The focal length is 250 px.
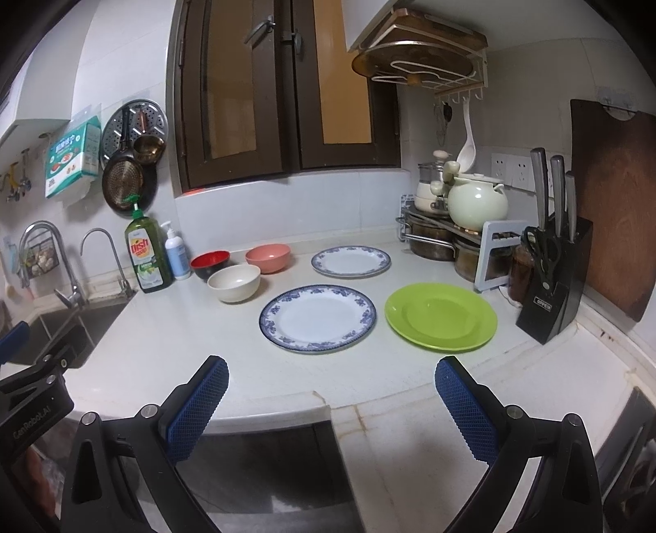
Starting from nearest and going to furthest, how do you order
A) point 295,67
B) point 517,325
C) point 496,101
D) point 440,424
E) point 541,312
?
point 440,424
point 541,312
point 517,325
point 496,101
point 295,67

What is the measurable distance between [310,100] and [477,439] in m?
0.85

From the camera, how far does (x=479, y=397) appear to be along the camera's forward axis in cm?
7.3

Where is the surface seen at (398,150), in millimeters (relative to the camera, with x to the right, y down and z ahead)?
(230, -455, 757)

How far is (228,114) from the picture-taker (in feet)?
1.95

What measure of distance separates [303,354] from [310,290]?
184 millimetres

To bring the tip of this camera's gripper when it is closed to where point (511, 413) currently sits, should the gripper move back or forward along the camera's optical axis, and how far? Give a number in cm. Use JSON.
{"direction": "back", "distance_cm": 6.8}

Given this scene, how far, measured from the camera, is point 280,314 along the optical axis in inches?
18.56

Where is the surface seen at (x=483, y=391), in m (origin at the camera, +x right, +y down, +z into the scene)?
(0.057, 0.041, 0.076)

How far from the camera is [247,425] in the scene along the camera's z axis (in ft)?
0.91

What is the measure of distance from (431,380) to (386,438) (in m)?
0.11

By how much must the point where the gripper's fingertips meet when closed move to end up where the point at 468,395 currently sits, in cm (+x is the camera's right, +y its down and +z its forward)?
(5.0, 0.5, -5.2)

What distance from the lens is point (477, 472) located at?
0.18 meters

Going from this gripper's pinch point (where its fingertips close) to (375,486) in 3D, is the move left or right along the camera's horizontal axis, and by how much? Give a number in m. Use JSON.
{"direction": "right", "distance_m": 0.043}

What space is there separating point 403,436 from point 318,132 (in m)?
0.79

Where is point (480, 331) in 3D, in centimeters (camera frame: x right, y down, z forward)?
(25.4, 8.3, 37.0)

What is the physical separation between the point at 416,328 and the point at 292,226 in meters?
0.49

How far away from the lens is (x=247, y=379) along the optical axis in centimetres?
33.3

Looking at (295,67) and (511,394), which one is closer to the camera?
(511,394)

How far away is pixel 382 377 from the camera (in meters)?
0.33

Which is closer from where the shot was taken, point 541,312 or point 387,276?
point 541,312

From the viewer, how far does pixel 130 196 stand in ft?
1.75

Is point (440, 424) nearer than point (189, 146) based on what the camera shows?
Yes

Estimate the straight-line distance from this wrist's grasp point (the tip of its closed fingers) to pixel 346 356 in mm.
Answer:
253

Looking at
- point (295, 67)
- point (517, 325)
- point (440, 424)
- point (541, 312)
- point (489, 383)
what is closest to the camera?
point (440, 424)

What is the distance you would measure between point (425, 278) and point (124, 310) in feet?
2.64

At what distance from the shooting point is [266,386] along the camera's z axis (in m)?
0.32
